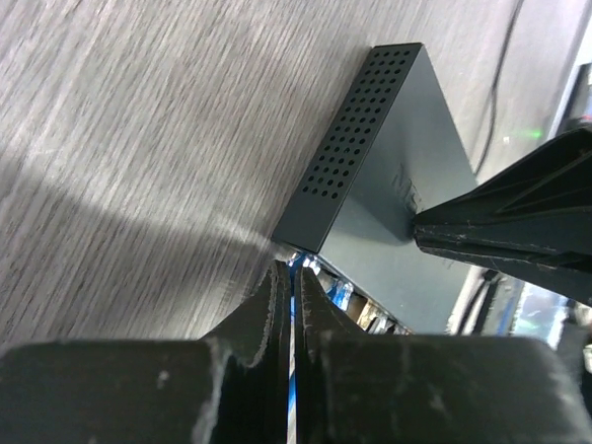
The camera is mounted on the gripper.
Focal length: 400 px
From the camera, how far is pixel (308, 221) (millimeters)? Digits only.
151
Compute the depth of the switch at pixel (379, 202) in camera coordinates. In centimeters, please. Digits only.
16.6
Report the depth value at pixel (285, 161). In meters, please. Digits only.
0.156
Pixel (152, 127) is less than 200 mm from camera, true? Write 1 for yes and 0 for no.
1
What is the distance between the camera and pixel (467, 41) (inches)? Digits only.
9.7
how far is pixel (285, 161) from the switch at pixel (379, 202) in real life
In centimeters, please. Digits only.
4.3
